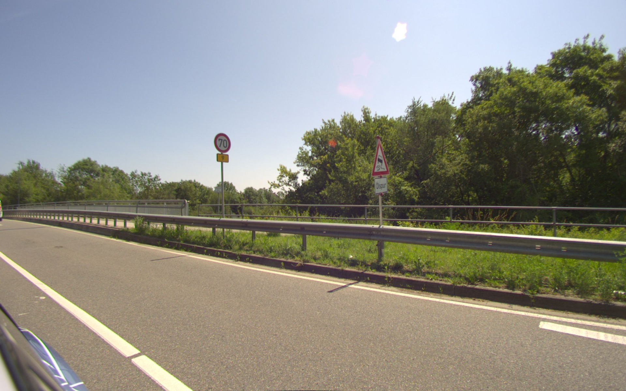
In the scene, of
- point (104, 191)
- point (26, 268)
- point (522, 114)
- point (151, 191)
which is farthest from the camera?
point (151, 191)

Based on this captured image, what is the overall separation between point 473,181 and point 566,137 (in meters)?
5.79

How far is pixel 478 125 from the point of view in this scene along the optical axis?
19.3 meters

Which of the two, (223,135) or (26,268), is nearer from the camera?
(26,268)

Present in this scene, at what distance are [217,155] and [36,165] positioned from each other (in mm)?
86121

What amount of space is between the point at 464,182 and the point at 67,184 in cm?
6088

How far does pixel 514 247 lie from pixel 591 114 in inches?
779

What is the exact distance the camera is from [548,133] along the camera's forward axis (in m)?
19.6

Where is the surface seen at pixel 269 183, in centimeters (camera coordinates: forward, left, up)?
(2798, 336, 91)

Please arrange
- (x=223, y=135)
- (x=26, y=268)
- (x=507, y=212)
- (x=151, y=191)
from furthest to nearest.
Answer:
1. (x=151, y=191)
2. (x=507, y=212)
3. (x=223, y=135)
4. (x=26, y=268)

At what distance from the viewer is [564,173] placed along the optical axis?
18.6 meters

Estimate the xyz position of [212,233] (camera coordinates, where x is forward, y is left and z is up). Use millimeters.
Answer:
(11970, 3510, -1393)

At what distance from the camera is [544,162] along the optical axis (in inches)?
743

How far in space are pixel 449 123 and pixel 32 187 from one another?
62481 mm

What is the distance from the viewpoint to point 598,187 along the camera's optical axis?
17.8m

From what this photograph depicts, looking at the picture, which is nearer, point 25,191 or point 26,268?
point 26,268

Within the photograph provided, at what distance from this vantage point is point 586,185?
20362 millimetres

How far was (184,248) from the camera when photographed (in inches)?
390

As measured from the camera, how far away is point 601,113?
1771cm

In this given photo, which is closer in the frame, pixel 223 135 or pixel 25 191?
pixel 223 135

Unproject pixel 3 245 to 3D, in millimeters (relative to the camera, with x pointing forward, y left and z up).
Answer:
(11718, 10961, -1773)

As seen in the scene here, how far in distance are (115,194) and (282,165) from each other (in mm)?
35466

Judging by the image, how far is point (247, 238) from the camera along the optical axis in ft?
32.7
